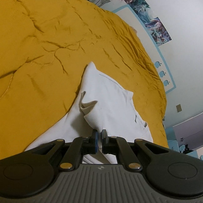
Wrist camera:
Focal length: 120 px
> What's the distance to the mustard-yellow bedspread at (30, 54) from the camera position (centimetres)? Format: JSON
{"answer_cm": 14.4}
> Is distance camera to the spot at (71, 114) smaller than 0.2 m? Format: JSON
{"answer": true}
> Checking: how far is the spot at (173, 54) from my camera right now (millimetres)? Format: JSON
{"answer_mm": 1547}
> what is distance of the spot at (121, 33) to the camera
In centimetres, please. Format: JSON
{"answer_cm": 122.2}
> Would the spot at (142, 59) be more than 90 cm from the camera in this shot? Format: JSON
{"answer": true}
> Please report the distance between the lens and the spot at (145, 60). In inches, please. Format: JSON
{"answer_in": 55.4}
